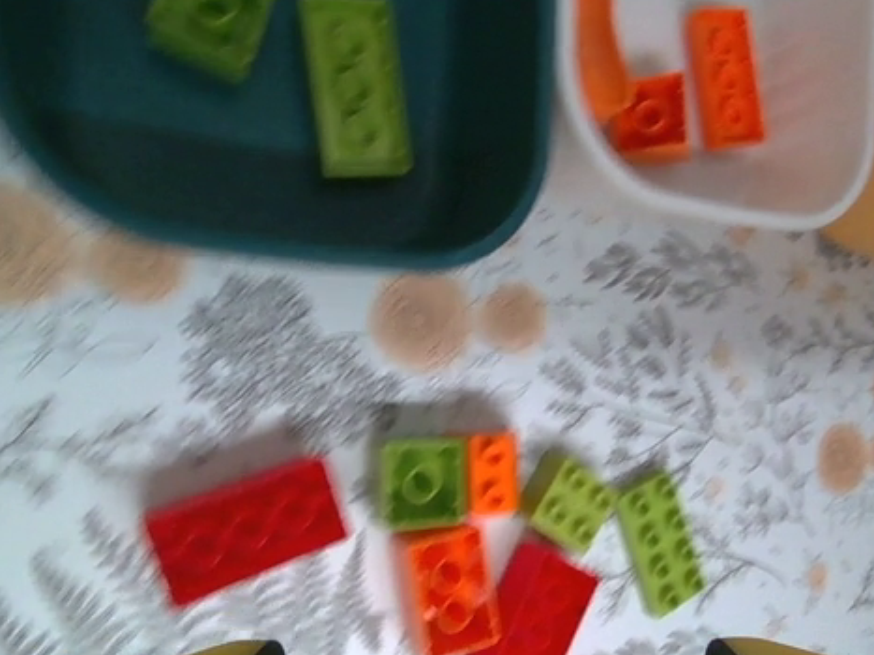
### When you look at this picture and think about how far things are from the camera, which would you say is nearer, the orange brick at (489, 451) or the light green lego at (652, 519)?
The orange brick.

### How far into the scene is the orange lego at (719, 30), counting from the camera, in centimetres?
Approximately 34.2 centimetres.

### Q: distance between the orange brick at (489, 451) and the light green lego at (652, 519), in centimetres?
Approximately 10.2 centimetres.

